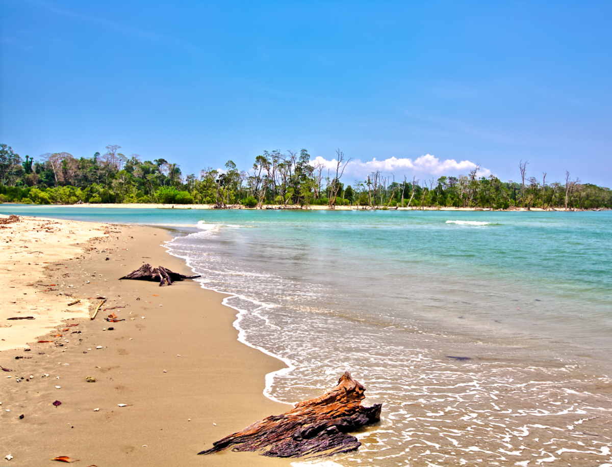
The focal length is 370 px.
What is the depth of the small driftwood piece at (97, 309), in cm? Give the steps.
Endpoints: (104, 298), (90, 319)
Actual size ≈ 41.1 cm
Apparent size = sqrt((104 - 90)^2 + (319 - 298)^2) = 25 px
Distance from the camera = focal length * actual size / apparent size = 370 * 41.1 / 25 = 608.3 cm
